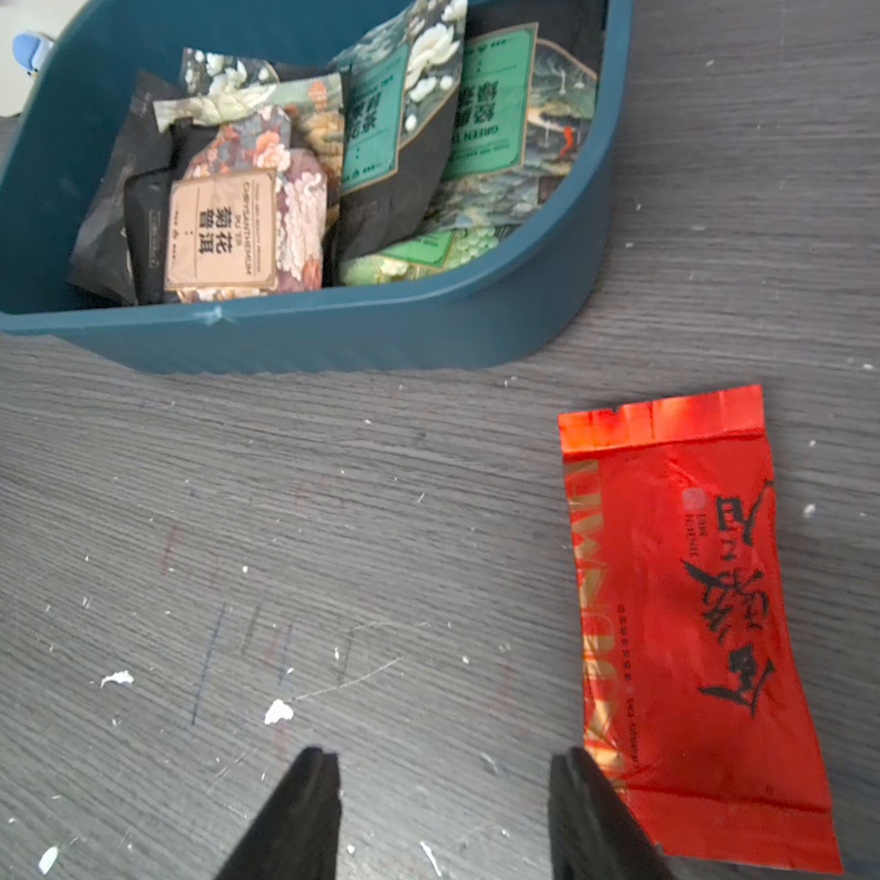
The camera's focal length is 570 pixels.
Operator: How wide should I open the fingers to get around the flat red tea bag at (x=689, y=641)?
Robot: ~4.9 centimeters
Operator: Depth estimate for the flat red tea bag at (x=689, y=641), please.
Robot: ~14.1 centimeters
